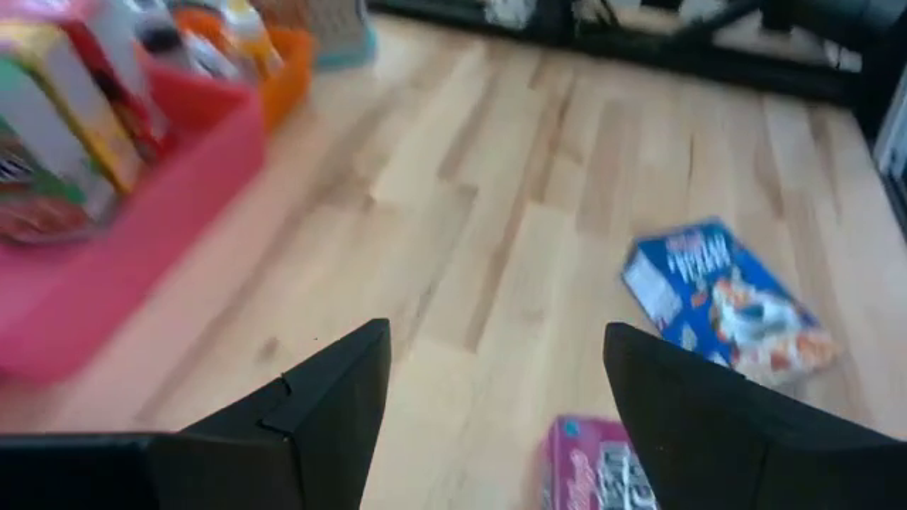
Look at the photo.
Distance from the end of the fingers to the small red container located at (74, 285), please. Answer: 10.6 inches
